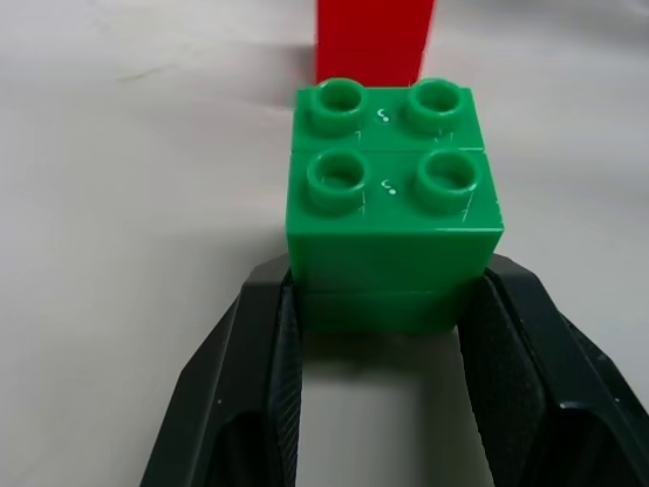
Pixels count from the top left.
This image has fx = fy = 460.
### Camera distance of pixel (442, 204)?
Approximately 7.3 cm

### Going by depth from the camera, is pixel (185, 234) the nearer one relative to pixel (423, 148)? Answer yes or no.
No

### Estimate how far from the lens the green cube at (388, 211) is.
Approximately 7.5 cm

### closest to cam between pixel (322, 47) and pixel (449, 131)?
Pixel (449, 131)

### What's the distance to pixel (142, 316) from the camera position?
Approximately 9.4 cm

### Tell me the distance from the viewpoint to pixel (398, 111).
Approximately 8.8 cm

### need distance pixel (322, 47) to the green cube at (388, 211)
Approximately 7.2 cm

